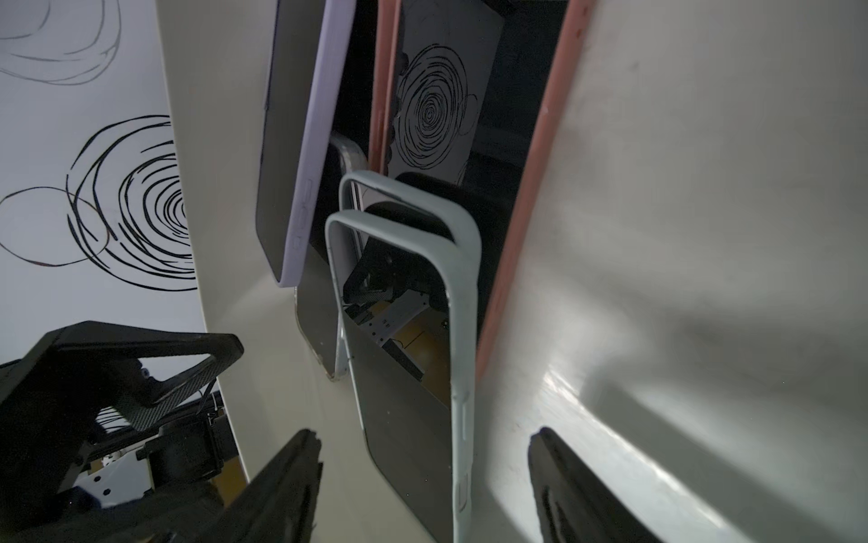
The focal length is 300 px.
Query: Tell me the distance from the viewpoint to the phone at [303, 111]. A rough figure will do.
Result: 14 centimetres.
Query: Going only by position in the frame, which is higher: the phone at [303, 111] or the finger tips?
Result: The phone at [303, 111].
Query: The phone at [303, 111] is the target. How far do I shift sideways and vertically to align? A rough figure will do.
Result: Left 6 centimetres, up 9 centimetres.
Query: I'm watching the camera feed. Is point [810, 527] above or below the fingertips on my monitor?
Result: Below.
